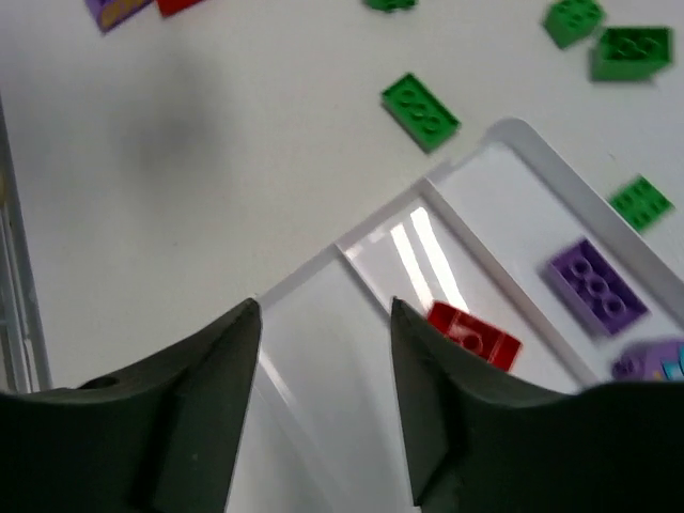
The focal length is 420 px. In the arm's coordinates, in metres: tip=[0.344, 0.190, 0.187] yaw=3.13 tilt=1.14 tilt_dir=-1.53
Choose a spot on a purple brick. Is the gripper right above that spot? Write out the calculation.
Purple brick: at (652, 360)
Spot straight below the gripper: (360, 340)
Offset right in the picture ≈ 0.182 m
Offset up in the picture ≈ -0.015 m
Picture right, in the arm's axes = (cos(yaw), sin(yaw)) = (cos(3.13), sin(3.13)) = (-1.000, 0.012)
Picture up, in the arm's axes = (-sin(yaw), cos(yaw)) = (-0.012, -1.000)
Move = offset right × picture right + offset up × picture up = 0.182 × (-1.000, 0.012) + (-0.015) × (-0.012, -1.000) = (-0.182, 0.017) m
Target = tip + move = (0.344, 0.190) + (-0.182, 0.017) = (0.162, 0.207) m
Distance to move = √((-0.182)² + 0.017²) = 0.183 m
Lined up (within 0.02 m)? 0.183 ≥ 0.02, so no
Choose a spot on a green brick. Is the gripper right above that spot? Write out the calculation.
Green brick: at (409, 100)
Spot straight below the gripper: (360, 340)
Offset right in the picture ≈ 0.042 m
Offset up in the picture ≈ 0.190 m
Picture right, in the arm's axes = (cos(yaw), sin(yaw)) = (cos(3.13), sin(3.13)) = (-1.000, 0.012)
Picture up, in the arm's axes = (-sin(yaw), cos(yaw)) = (-0.012, -1.000)
Move = offset right × picture right + offset up × picture up = 0.042 × (-1.000, 0.012) + 0.190 × (-0.012, -1.000) = (-0.044, -0.189) m
Target = tip + move = (0.344, 0.190) + (-0.044, -0.189) = (0.300, 0.001) m
Distance to move = √((-0.044)² + (-0.189)²) = 0.194 m
Lined up (within 0.02 m)? 0.194 ≥ 0.02, so no
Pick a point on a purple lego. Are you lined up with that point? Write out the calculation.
Purple lego: at (590, 285)
Spot straight below the gripper: (360, 340)
Offset right in the picture ≈ 0.160 m
Offset up in the picture ≈ 0.036 m
Picture right, in the arm's axes = (cos(yaw), sin(yaw)) = (cos(3.13), sin(3.13)) = (-1.000, 0.012)
Picture up, in the arm's axes = (-sin(yaw), cos(yaw)) = (-0.012, -1.000)
Move = offset right × picture right + offset up × picture up = 0.160 × (-1.000, 0.012) + 0.036 × (-0.012, -1.000) = (-0.160, -0.034) m
Target = tip + move = (0.344, 0.190) + (-0.160, -0.034) = (0.184, 0.156) m
Distance to move = √((-0.160)² + (-0.034)²) = 0.164 m
Lined up (within 0.02 m)? 0.164 ≥ 0.02, so no
